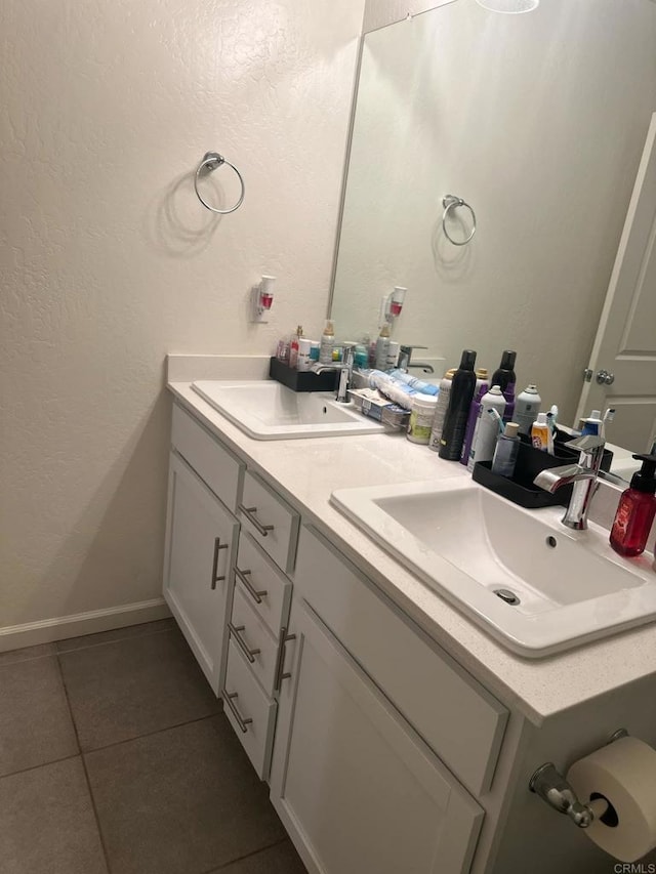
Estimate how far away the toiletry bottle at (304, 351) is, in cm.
198.3
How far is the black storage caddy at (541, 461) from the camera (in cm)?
132.0
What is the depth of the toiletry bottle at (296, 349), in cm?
201.6
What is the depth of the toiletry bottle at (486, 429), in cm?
143.4
